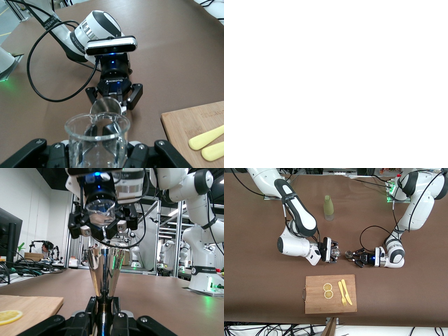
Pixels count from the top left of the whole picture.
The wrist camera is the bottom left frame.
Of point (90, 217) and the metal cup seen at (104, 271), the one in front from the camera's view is the metal cup seen at (104, 271).
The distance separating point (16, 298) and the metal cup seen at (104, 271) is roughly 387 mm.
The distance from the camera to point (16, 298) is 384 mm.
